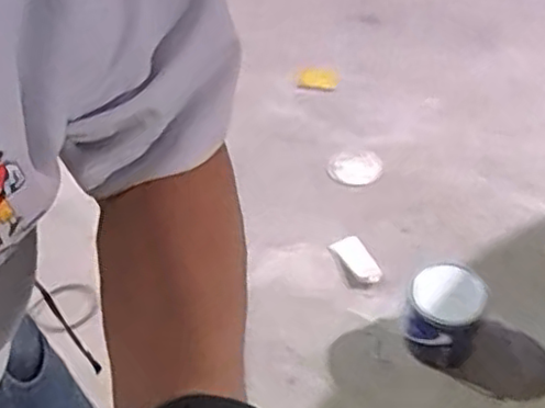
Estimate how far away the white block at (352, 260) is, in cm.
151.5
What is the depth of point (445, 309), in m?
1.260
